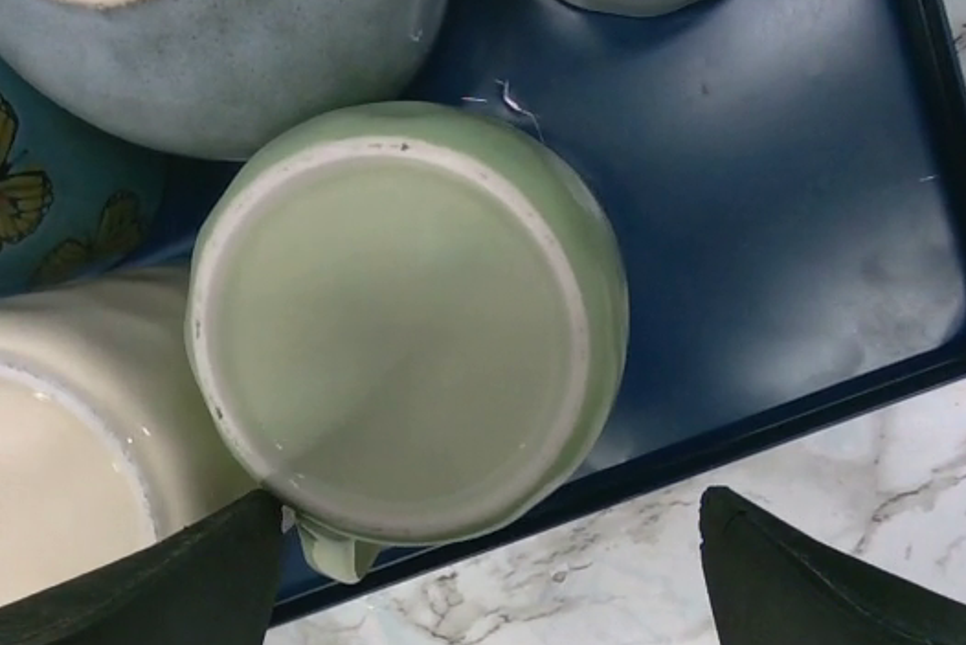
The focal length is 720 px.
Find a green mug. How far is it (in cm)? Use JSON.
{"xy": [406, 335], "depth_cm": 12.5}
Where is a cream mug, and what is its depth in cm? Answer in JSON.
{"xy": [76, 451], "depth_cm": 14.1}
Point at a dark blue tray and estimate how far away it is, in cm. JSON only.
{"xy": [774, 142], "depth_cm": 19.1}
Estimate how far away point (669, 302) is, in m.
0.206
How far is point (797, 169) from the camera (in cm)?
19.3
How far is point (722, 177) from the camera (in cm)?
19.5
